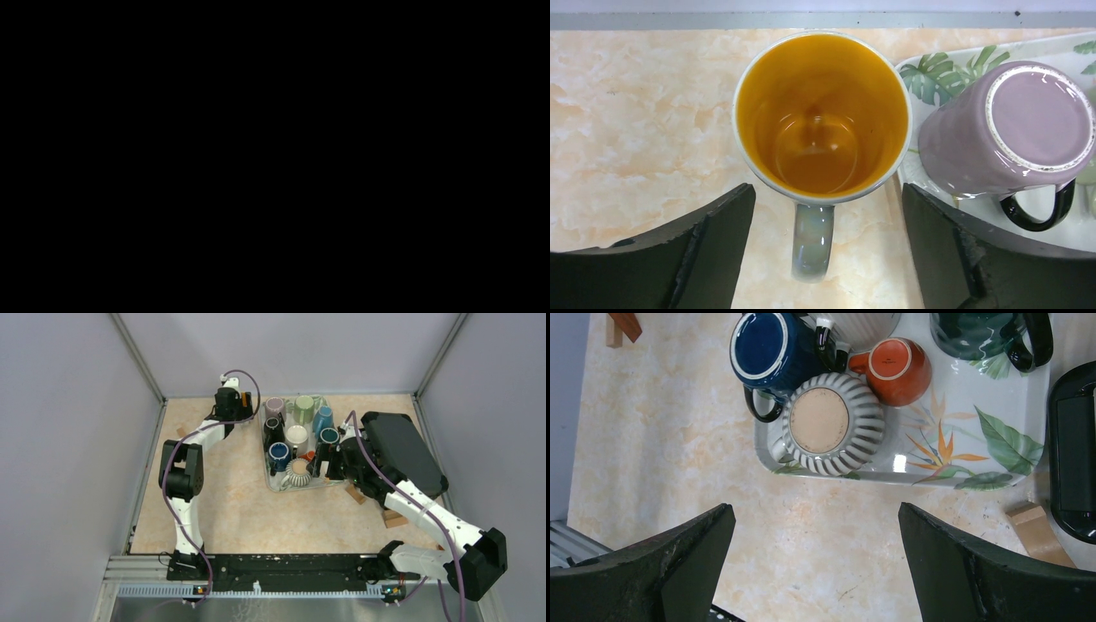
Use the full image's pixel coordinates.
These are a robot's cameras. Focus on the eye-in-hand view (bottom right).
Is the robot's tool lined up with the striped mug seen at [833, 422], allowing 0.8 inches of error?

no

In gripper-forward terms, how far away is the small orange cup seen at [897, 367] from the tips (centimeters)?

Roughly 14.5 centimeters ahead of the tips.

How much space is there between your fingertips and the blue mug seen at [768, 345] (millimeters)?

187 millimeters away.

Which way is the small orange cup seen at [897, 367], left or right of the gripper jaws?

Hmm, right.

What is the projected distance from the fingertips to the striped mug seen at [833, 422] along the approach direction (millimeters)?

Estimated 108 millimeters.

